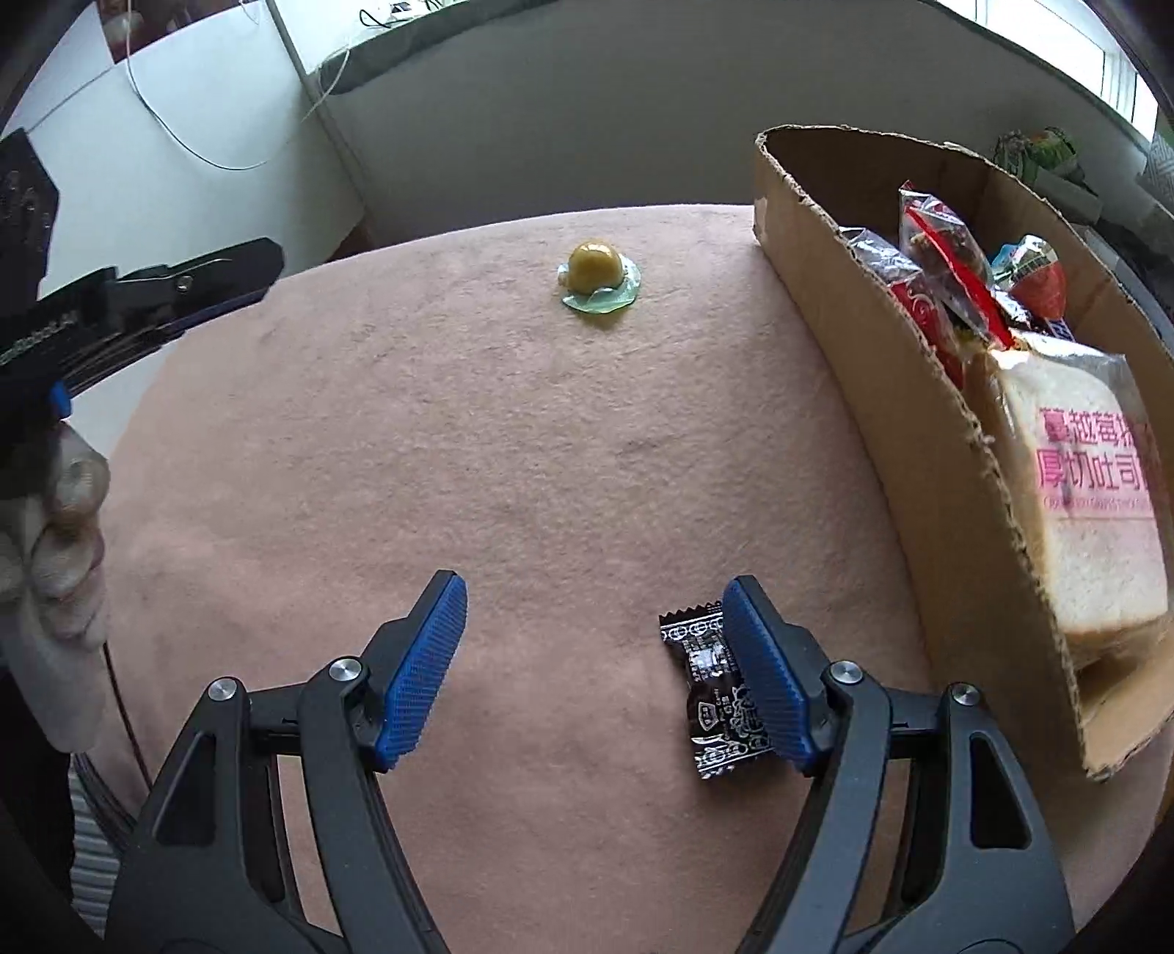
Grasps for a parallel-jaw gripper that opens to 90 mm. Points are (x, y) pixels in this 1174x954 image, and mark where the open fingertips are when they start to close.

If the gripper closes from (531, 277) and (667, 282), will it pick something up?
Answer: Yes

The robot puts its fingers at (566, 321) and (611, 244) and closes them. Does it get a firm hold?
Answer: Yes

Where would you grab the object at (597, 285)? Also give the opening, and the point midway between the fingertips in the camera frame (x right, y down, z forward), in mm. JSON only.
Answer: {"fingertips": [[564, 307], [627, 255]], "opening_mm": 49, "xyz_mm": [4, -88, 205]}

